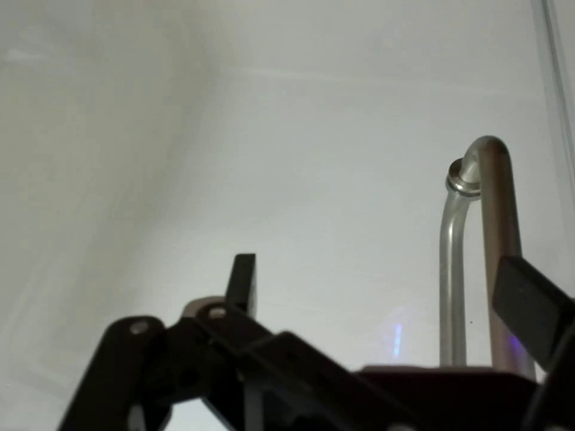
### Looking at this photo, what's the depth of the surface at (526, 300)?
about 138 mm

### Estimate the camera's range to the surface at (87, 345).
about 896 mm

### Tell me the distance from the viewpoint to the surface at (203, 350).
about 112 mm

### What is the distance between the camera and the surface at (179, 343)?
about 112 mm

